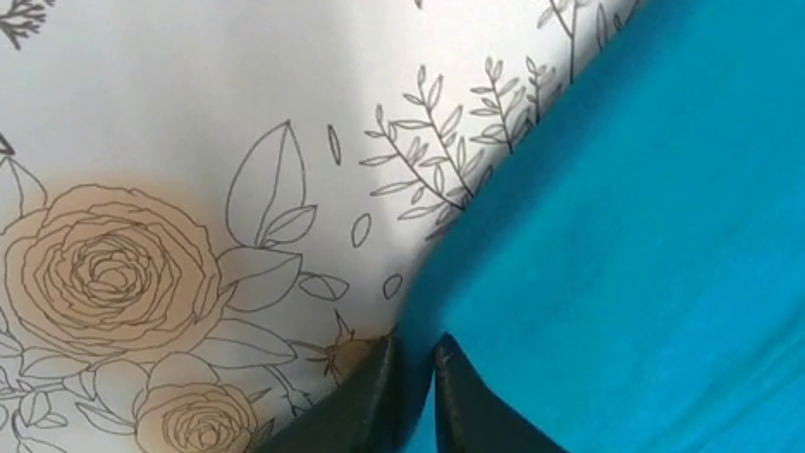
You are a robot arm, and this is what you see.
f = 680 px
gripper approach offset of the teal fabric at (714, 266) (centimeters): 1.9
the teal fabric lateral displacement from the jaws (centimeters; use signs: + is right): 7.1
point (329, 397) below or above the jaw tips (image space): below
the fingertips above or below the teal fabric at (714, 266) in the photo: below
